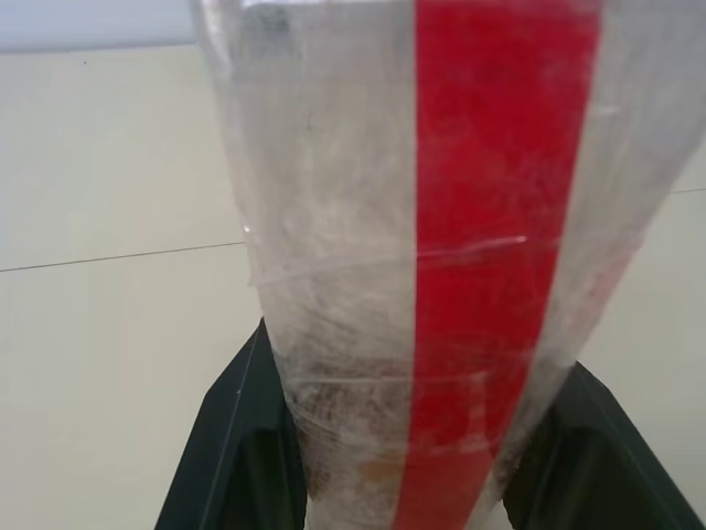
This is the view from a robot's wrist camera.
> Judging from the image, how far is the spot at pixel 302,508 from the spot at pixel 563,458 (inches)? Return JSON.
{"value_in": 1.6}
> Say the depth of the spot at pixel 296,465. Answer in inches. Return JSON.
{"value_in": 2.6}
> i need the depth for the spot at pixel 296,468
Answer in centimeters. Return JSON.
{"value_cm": 6.5}
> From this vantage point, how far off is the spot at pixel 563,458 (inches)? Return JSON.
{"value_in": 2.5}
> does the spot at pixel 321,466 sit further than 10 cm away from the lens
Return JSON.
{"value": false}
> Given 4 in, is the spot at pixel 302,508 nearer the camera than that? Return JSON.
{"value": true}
